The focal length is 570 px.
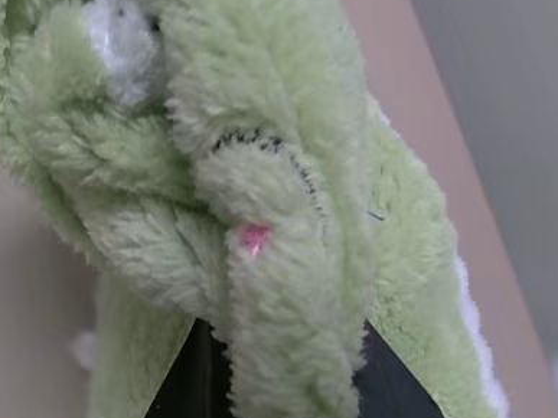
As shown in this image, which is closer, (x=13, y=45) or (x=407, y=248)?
(x=13, y=45)

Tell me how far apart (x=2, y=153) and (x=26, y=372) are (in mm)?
88

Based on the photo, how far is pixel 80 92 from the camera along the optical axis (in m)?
0.064

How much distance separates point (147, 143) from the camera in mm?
65

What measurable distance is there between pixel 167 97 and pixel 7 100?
2.3cm

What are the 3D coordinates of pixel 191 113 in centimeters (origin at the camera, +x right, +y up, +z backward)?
(-1.0, 1.0, -6.2)

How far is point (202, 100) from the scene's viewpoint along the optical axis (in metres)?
0.062

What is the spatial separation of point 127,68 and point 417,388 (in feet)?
0.162

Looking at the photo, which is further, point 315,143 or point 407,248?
point 407,248

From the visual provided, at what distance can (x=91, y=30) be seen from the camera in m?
0.064

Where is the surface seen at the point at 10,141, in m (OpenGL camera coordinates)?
(-0.034, 0.009, -0.070)

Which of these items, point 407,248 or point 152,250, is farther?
point 407,248

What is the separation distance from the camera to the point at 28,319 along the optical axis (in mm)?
142

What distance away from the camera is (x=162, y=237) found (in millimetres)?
65

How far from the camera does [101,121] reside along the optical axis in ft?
0.214

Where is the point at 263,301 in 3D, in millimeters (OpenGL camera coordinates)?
(-2, -10, -59)

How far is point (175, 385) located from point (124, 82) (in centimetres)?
3.5

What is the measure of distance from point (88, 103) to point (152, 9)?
13 millimetres

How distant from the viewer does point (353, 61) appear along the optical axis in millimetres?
70

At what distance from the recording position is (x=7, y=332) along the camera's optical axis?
0.137 m

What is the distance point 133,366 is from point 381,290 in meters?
0.049
